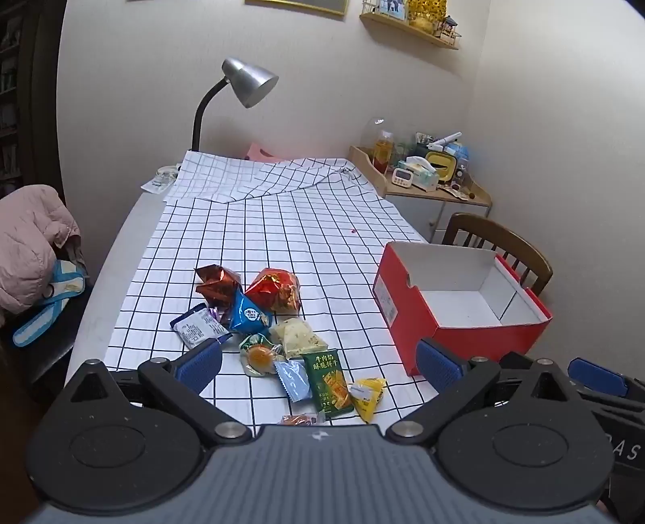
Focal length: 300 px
- Please report the distance between the lens and the surface at x=177, y=207. No need to be exact. Reply in plain English.
- The surface at x=177, y=207 lies at roughly 74 cm from the camera.
- How much further from the lens than the surface at x=236, y=234 is the surface at x=446, y=78? No need to be exact. Reply in plain English.
- Measured from the camera, the surface at x=446, y=78 sits behind the surface at x=236, y=234 by 47 cm.
- Depth estimate for the surface at x=427, y=85, please. No need to be exact. Reply in plain English.
- In this image, the depth of the surface at x=427, y=85 is roughly 115 cm.
- distance from camera to the surface at x=375, y=189? No need to be exact. Reply in plain English.
- From the look of it, the surface at x=375, y=189 is 107 cm from the camera.
- Tell me if the surface at x=78, y=248 is beyond 140 cm from the camera.
- no
- Straight-line distance, the surface at x=329, y=90 to the surface at x=236, y=234? No need to be exact. Reply in plain English.
- The vector from the surface at x=329, y=90 to the surface at x=236, y=234 has a length of 79 cm.
- What depth would a depth sensor at the camera report for the surface at x=329, y=90? No need to be exact. Reply in plain English.
- The surface at x=329, y=90 lies at roughly 108 cm from the camera.
